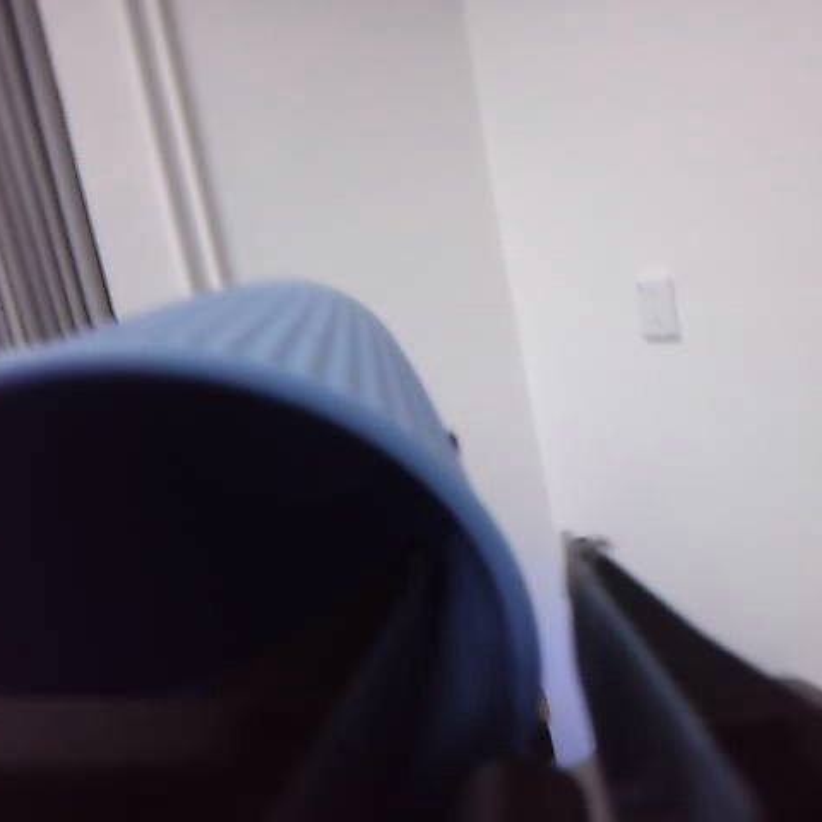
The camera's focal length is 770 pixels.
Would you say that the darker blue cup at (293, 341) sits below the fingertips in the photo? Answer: No.
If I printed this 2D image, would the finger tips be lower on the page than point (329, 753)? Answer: No.
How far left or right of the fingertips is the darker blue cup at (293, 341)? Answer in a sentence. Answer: The sideways correction needed to align the end effector with the darker blue cup at (293, 341) is 3.1 cm to the left.
